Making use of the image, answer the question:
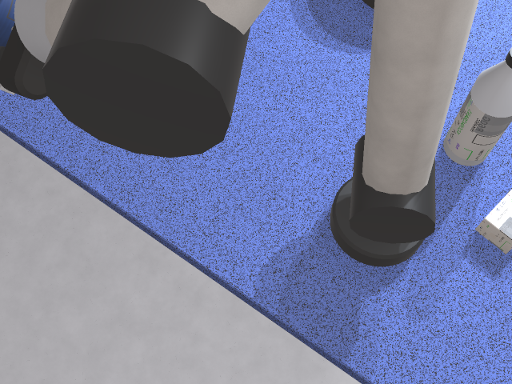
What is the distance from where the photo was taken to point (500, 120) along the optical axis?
0.70 meters

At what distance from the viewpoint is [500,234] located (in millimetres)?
718

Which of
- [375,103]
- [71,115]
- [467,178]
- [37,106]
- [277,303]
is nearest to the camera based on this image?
[71,115]

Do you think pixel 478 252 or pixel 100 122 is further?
pixel 478 252

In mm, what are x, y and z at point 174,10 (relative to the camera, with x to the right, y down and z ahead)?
(-38, -85, 259)

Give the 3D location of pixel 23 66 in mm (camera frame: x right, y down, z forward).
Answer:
(-164, -89, 391)

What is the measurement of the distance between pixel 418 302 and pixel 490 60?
1.433ft

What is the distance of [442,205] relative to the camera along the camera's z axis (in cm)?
77.1

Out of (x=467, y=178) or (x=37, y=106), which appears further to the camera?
(x=37, y=106)

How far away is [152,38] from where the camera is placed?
24.7 cm

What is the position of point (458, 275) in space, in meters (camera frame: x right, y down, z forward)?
(0.265, 0.109, 0.722)

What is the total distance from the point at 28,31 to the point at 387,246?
1.630ft

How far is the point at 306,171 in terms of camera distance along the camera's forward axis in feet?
2.61

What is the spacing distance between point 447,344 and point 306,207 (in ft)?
0.82

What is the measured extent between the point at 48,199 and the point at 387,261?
1220mm

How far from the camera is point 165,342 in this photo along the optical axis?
1443 millimetres

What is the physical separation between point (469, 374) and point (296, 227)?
279 millimetres

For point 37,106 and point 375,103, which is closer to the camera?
point 375,103

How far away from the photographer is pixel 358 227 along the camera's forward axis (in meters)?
0.66

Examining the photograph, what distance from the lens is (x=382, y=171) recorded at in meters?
0.58

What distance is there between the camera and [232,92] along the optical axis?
284mm

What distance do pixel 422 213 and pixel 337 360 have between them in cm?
21.2

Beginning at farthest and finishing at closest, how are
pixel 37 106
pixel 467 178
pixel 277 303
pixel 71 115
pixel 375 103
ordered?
pixel 37 106 > pixel 467 178 > pixel 277 303 > pixel 375 103 > pixel 71 115
